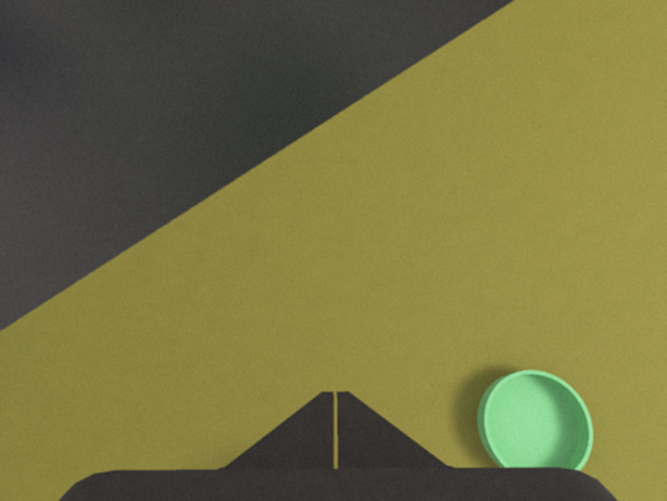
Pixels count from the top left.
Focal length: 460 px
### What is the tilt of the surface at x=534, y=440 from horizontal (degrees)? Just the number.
0

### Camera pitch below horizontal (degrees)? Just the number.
71

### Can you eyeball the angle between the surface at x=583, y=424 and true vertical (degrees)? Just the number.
1

